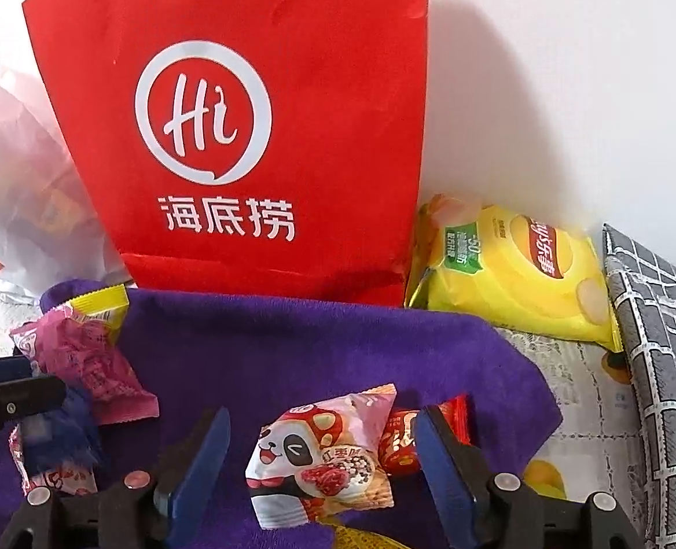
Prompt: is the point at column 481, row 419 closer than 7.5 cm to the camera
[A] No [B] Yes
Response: A

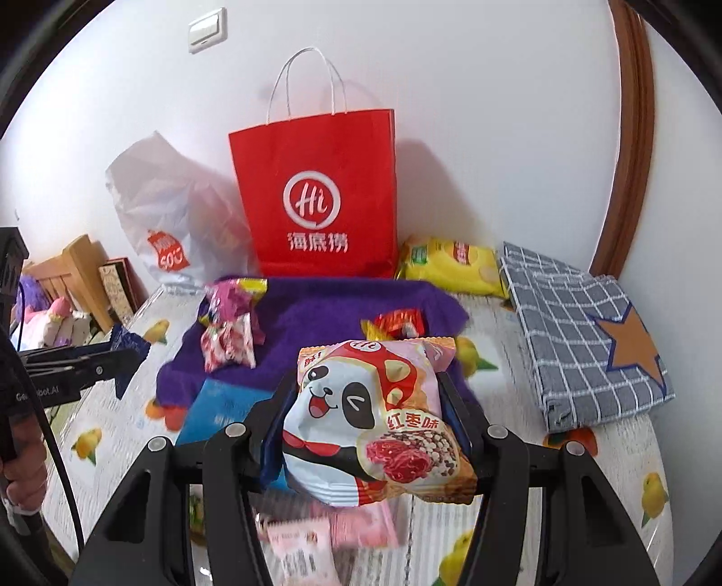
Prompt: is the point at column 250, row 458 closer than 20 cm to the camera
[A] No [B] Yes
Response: B

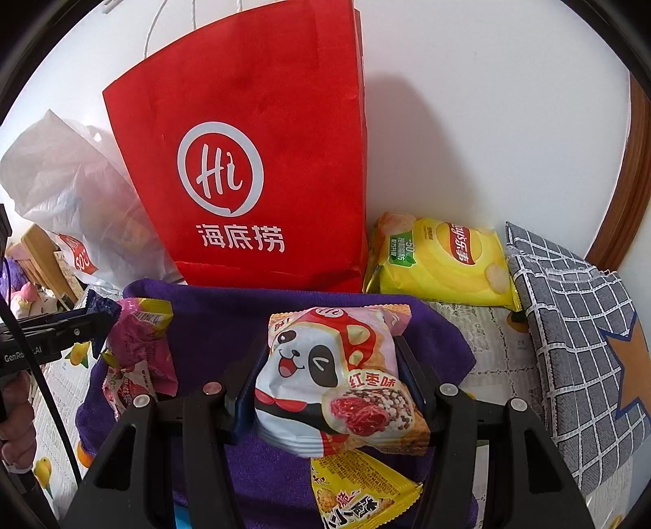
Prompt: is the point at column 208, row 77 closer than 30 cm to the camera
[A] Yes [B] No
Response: A

